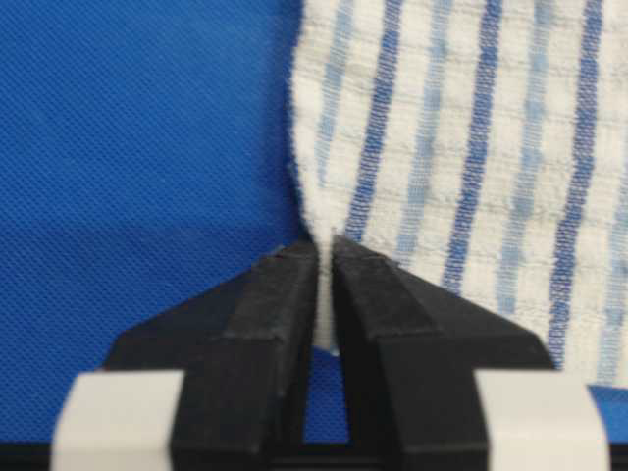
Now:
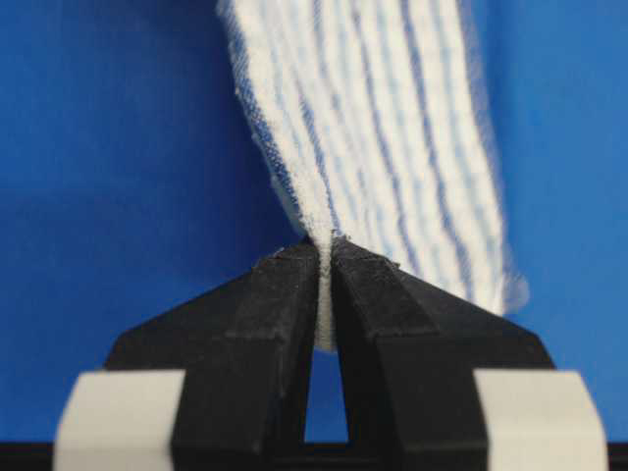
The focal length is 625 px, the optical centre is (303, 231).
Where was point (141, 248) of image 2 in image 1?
[102, 262]
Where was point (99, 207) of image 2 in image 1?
[35, 199]
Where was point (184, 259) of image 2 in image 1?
[168, 279]
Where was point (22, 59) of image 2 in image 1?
out of view
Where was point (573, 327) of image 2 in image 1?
out of view
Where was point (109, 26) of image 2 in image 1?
out of view
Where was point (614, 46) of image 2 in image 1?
out of view
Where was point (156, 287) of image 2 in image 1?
[124, 320]
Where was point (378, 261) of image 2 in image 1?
on the gripper
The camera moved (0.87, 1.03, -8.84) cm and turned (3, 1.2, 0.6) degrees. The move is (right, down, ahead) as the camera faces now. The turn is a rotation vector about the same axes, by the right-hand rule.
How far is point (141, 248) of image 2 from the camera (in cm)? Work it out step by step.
Same point in image 1: (102, 262)
Lens distortion: small
With the camera's turn undone = (102, 262) rotated by (-3, -1.2, -0.6) degrees = (87, 297)
Shift in x = 87 - 141 = -54 px
Pixels from centre = 87 - 303 = -216 px
Depth = (focal length · move right - pixels from centre · move ahead) / shift = (625 · 0.87 - (-216) · (-8.84)) / (-54) = (543.75 - 1909.44) / (-54) = -1365.69 / (-54) = 25.3 cm
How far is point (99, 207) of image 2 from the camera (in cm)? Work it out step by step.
Same point in image 1: (35, 199)
Lens distortion: small
With the camera's turn undone = (35, 199) rotated by (-3, -1.2, -0.6) degrees = (20, 235)
Shift in x = 20 - 99 = -79 px
Pixels from centre = 20 - 303 = -283 px
Depth = (focal length · move right - pixels from centre · move ahead) / shift = (625 · 0.87 - (-283) · (-8.84)) / (-79) = (543.75 - 2501.72) / (-79) = -1957.97 / (-79) = 24.8 cm
